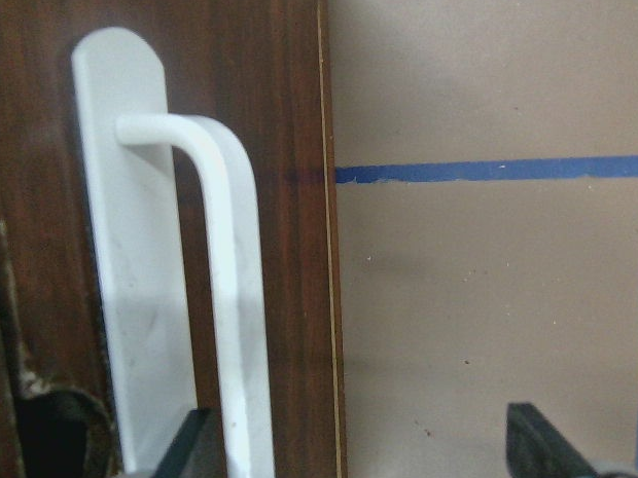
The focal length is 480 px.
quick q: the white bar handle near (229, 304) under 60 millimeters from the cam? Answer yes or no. No.
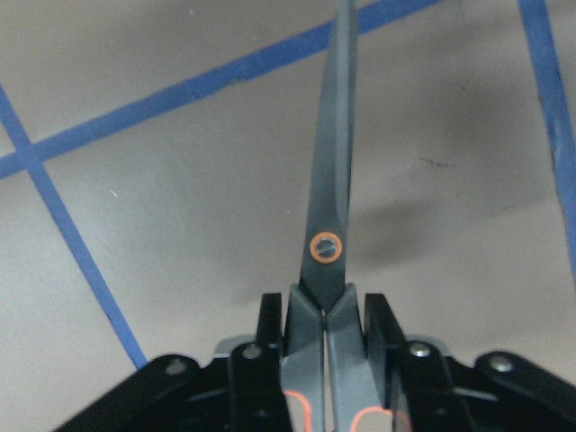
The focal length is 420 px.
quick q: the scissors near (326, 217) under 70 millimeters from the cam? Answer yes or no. No.
